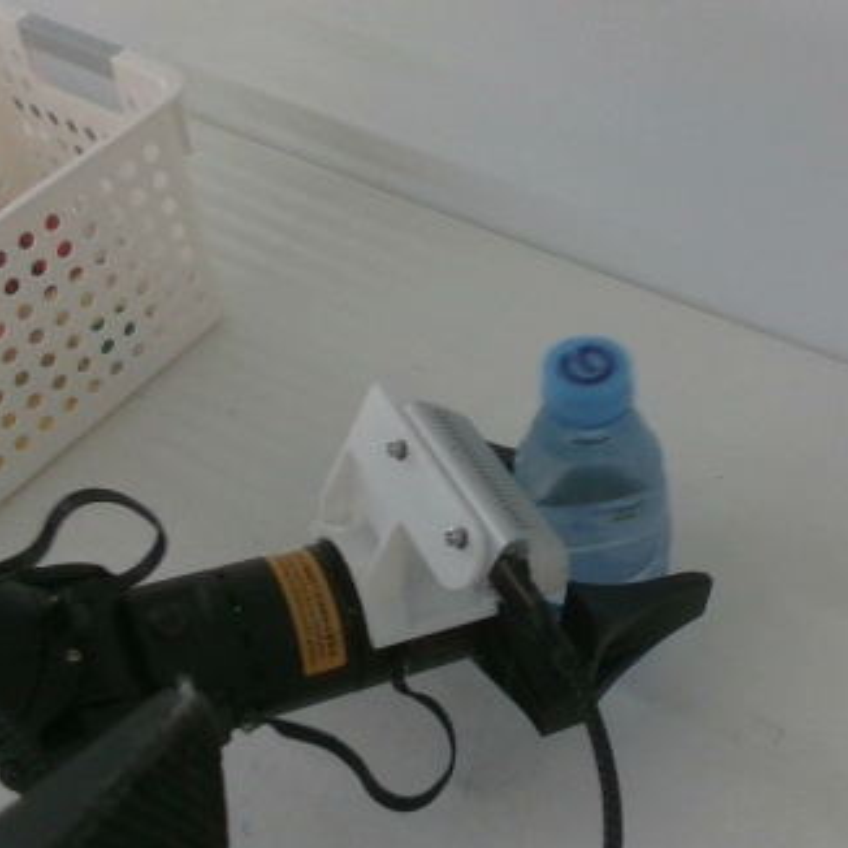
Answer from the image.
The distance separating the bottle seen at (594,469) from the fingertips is 29.0 centimetres.
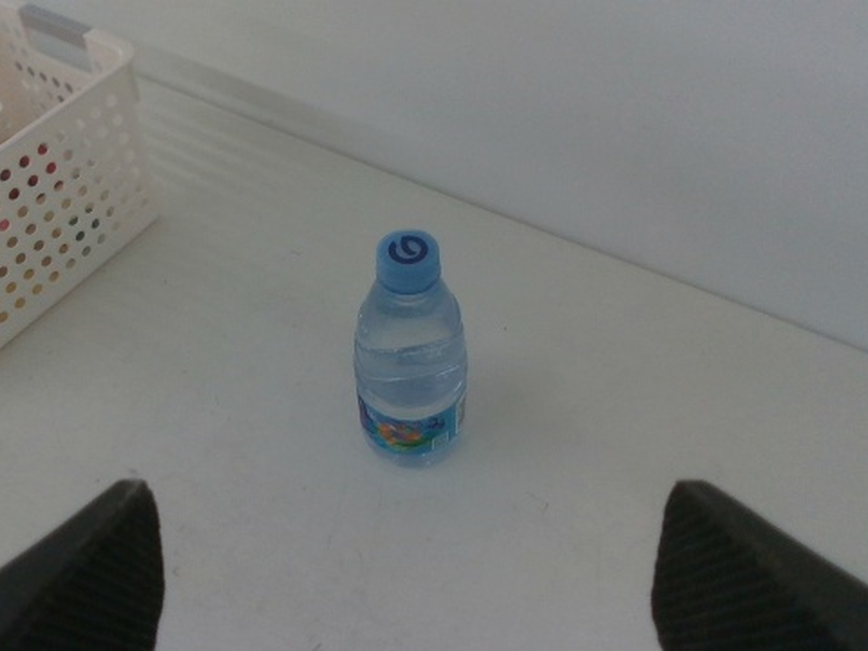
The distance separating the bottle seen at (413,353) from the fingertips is 30.7 centimetres.
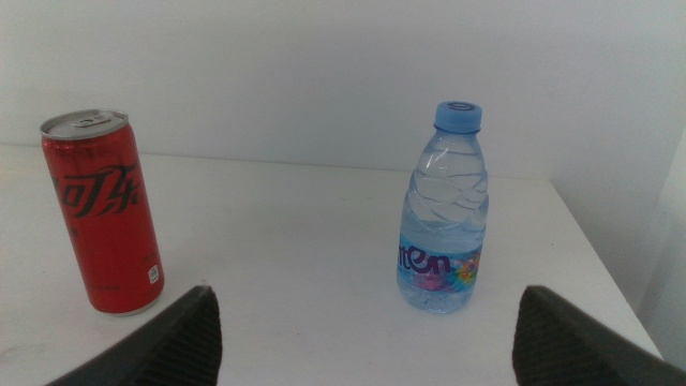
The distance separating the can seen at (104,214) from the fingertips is 27.2 centimetres.
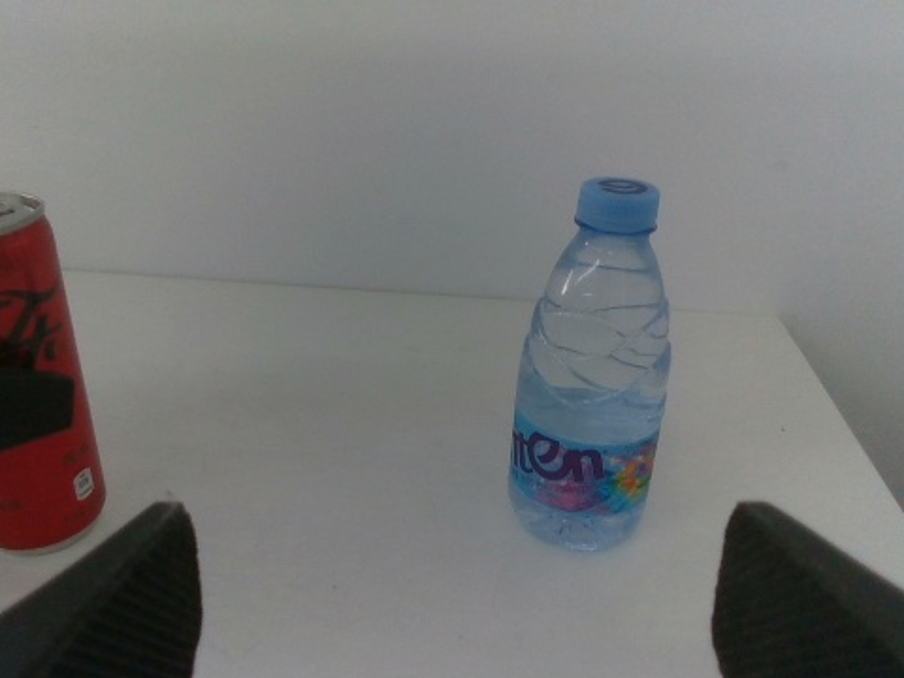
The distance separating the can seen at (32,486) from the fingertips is 29.4 centimetres.
